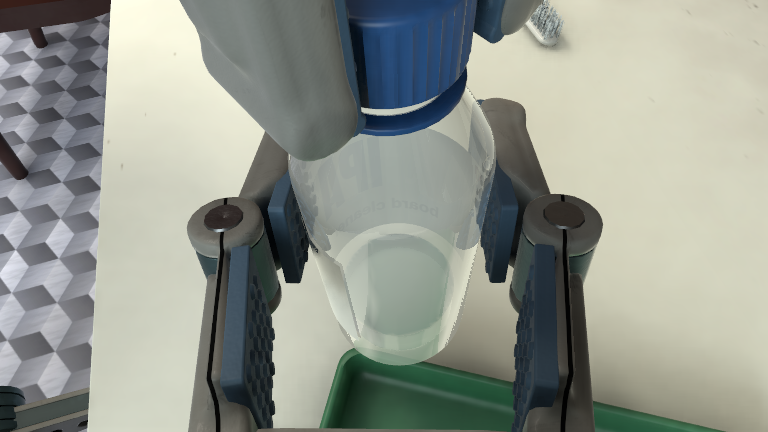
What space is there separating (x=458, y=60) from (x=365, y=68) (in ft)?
0.049

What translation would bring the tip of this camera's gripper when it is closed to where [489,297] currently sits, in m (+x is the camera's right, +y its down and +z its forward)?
(0.043, 0.048, 0.089)

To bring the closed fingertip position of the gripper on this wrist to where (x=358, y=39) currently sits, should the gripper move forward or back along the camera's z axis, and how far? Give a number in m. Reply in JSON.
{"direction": "back", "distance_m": 0.067}

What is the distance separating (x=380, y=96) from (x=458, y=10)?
1.6 cm

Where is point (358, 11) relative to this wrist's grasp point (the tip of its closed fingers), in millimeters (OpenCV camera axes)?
(-6, -14, -68)

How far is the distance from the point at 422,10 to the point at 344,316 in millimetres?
96

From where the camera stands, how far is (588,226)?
0.322 feet

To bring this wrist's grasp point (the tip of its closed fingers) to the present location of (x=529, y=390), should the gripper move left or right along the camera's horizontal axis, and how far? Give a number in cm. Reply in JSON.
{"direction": "right", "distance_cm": 2.0}

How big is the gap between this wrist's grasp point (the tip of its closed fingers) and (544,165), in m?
0.148

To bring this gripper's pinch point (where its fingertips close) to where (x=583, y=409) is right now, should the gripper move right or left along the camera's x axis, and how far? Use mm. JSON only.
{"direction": "right", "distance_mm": 28}

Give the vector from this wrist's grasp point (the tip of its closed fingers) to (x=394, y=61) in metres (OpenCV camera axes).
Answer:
(-0.001, -0.009, -0.064)

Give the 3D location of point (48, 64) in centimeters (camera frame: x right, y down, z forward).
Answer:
(-95.1, -42.9, 146.6)

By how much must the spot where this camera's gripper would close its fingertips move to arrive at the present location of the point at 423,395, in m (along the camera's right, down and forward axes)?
(0.013, 0.082, 0.065)

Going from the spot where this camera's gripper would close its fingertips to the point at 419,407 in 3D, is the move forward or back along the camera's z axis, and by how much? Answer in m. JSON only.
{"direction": "forward", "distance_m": 0.063}

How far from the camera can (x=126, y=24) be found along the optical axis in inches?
13.24

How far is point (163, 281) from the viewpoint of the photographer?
0.236 m

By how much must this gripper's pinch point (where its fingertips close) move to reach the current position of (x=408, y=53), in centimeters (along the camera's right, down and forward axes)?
(0.1, -1.0, -6.5)

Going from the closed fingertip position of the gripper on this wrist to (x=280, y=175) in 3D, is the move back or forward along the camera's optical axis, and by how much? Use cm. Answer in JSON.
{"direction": "back", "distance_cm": 2.1}

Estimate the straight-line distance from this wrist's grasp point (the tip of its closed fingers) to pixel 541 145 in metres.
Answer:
0.156

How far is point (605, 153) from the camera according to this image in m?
0.263
